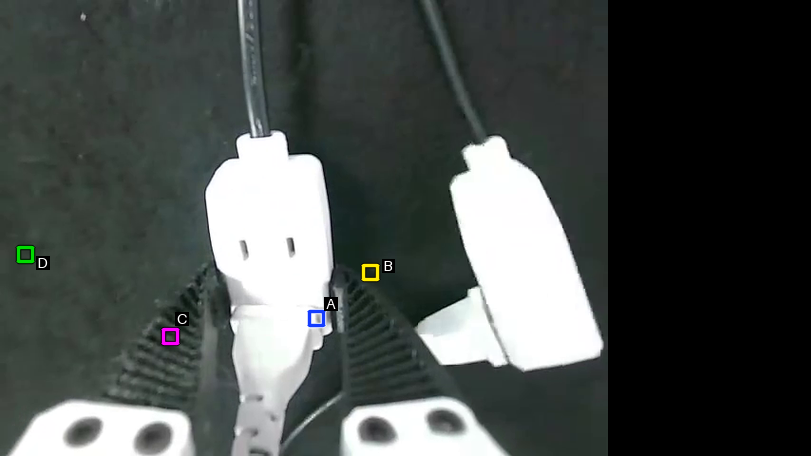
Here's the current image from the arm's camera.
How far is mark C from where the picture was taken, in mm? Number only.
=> 96
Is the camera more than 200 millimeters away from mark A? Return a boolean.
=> false
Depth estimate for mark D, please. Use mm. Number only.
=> 136
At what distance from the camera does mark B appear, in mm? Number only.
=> 134
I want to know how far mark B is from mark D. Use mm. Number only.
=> 108
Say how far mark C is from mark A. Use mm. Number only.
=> 38
